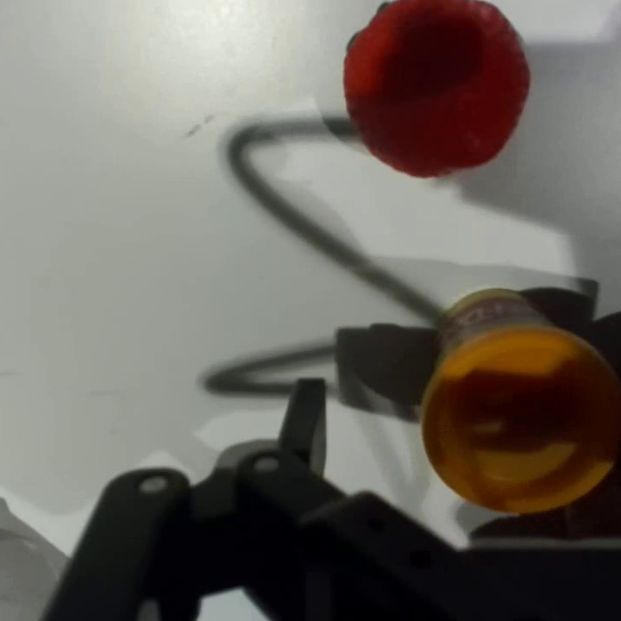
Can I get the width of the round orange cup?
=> 5.2 cm.
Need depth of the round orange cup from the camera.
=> 16.1 cm.
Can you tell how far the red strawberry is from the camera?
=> 14.2 cm.
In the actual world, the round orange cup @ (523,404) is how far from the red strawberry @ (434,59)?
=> 8.6 cm.
